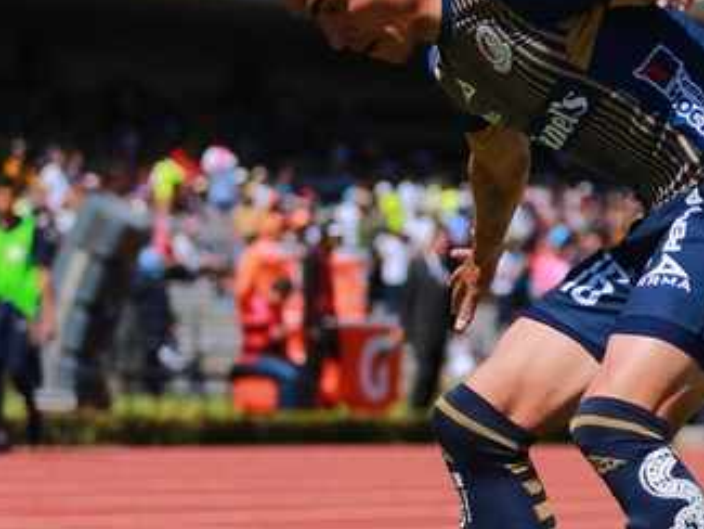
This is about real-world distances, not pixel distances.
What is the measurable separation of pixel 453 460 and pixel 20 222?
27182 millimetres

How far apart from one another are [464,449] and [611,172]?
800mm

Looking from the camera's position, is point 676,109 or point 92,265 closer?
point 676,109

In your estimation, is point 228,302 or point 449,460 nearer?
point 449,460

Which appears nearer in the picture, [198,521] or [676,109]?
[676,109]

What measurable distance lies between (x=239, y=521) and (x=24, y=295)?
28.7 ft

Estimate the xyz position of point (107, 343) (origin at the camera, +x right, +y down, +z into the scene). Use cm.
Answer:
(-255, 82, 5495)

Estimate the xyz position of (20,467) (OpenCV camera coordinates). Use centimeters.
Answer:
(-257, 157, 4085)

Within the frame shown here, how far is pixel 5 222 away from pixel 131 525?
8.73 metres

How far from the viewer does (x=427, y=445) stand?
5365 centimetres

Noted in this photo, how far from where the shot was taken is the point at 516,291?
6560 cm

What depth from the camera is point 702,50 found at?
12.1m

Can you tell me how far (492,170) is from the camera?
1367 cm

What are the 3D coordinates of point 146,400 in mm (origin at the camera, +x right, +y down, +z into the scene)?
(-2385, 1570, 61108)

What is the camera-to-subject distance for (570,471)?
4504 cm

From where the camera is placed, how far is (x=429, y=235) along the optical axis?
213ft

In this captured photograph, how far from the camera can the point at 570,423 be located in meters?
12.1

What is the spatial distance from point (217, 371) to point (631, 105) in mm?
53906

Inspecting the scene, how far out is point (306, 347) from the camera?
55906mm

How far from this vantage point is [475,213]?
14090 mm

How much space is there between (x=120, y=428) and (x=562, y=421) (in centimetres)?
3625

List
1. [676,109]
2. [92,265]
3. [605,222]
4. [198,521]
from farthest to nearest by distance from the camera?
[605,222]
[92,265]
[198,521]
[676,109]

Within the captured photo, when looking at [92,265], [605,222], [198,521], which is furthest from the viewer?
[605,222]
